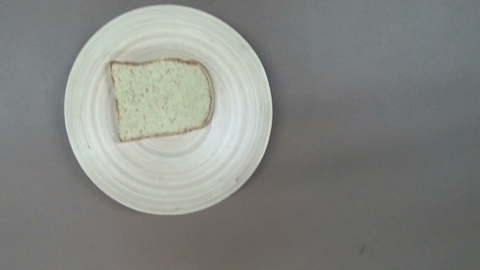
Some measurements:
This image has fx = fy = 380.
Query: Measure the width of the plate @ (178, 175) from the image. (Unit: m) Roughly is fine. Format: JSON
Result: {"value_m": 0.30}
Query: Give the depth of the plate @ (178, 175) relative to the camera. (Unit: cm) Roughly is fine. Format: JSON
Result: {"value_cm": 59}
